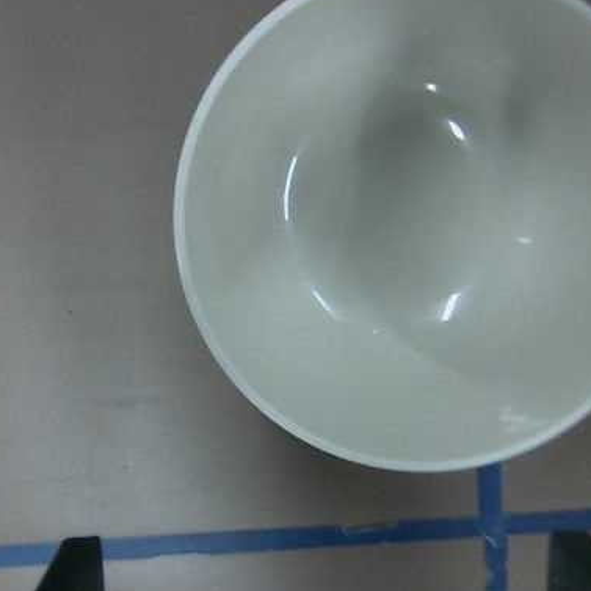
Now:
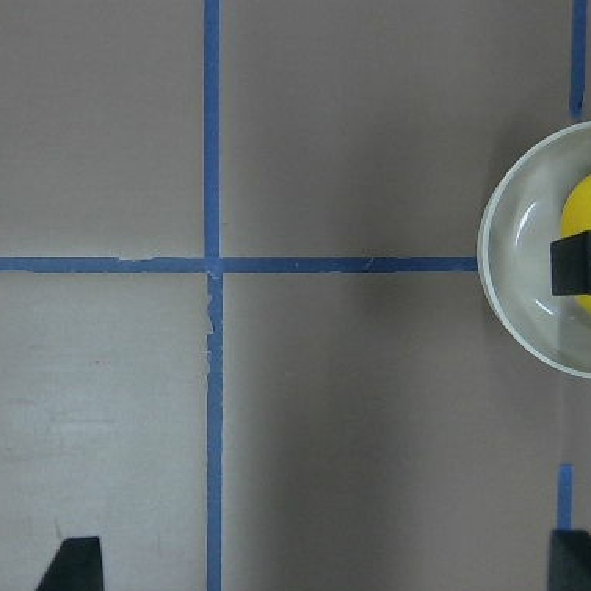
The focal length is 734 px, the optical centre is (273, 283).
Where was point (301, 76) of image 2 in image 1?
out of view
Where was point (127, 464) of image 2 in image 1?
out of view
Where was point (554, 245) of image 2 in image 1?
moved
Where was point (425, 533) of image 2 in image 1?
out of view
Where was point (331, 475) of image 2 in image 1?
out of view
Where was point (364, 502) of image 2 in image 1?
out of view
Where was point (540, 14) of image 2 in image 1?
out of view
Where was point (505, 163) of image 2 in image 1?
out of view
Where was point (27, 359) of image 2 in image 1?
out of view
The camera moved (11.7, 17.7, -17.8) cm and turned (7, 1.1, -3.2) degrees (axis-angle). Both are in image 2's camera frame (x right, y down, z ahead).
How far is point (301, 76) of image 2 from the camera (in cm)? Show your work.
Match in image 1: out of view, so can't triangulate
Depth by eye ≈ 47.3 cm
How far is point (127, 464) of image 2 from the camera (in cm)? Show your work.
Match in image 1: out of view, so can't triangulate
Depth by eye ≈ 50.0 cm
